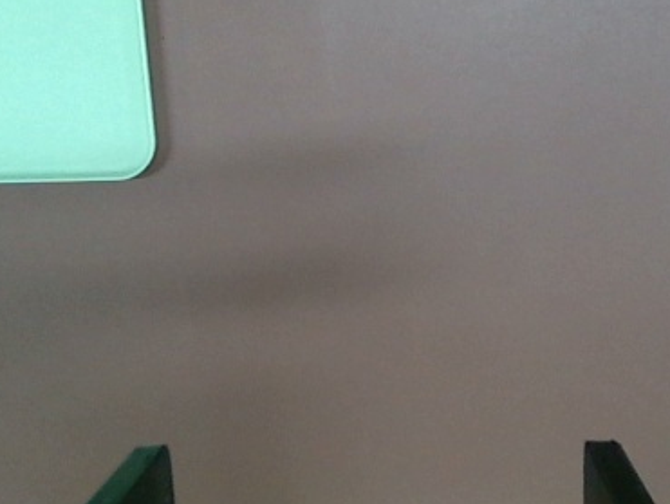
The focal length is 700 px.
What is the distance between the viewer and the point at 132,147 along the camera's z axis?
0.630 m

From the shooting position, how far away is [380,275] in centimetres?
64.1

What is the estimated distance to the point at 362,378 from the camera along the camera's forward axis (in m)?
0.671

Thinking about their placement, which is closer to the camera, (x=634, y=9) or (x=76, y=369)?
(x=634, y=9)

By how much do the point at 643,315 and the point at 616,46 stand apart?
24.7cm

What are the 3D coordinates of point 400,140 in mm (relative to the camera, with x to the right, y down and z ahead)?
(57, -98, 603)

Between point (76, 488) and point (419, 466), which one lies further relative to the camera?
point (76, 488)

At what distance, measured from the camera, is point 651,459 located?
2.170 feet

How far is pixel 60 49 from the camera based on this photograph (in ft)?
2.011

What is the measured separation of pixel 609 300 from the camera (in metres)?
0.621

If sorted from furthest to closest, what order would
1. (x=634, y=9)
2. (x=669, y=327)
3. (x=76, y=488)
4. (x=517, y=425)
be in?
(x=76, y=488) → (x=517, y=425) → (x=669, y=327) → (x=634, y=9)

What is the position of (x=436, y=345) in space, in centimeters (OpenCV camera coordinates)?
(9.5, 8.7, 65.4)

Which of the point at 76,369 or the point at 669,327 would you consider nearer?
the point at 669,327

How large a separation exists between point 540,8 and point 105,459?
0.588 meters

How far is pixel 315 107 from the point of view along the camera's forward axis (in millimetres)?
604

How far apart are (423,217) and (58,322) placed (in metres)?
0.353

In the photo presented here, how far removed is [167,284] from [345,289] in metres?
0.164

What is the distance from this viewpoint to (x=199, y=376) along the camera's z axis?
2.264 feet

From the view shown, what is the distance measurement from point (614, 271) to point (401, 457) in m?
0.272

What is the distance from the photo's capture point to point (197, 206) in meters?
0.643

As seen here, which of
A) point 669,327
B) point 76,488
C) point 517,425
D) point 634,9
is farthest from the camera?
point 76,488

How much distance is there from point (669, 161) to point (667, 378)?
20.8cm

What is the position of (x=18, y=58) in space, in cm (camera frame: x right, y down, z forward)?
(-26.7, -16.6, 61.9)
